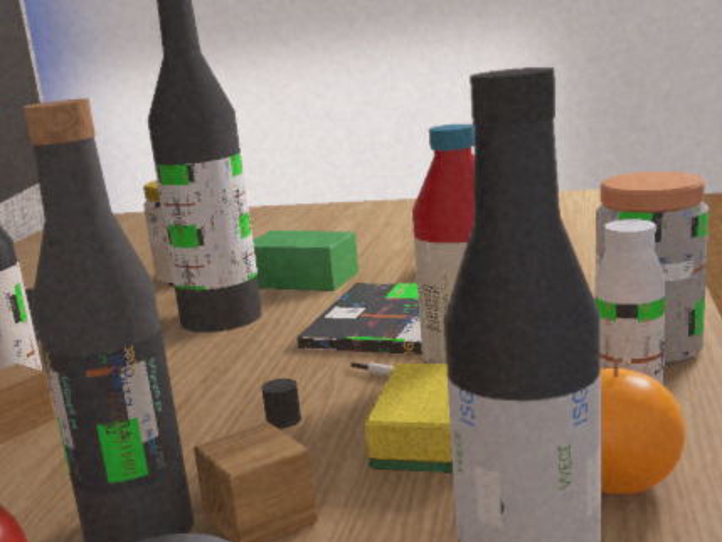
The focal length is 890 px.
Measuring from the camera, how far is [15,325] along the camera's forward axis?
0.654m

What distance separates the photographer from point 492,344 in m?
0.326

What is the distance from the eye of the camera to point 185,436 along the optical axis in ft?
1.915

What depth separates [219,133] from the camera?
0.743 m

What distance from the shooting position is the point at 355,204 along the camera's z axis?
124.2 centimetres

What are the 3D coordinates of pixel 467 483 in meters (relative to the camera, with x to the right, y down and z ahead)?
(0.043, 0.086, 0.355)

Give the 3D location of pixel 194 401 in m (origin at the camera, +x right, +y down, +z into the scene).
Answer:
(-0.121, 0.095, 0.639)

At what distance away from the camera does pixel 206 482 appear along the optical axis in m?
0.466

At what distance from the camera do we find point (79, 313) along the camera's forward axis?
1.351ft

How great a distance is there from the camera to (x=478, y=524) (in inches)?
13.96

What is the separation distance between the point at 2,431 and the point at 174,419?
206mm

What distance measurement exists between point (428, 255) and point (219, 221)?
23.1 cm
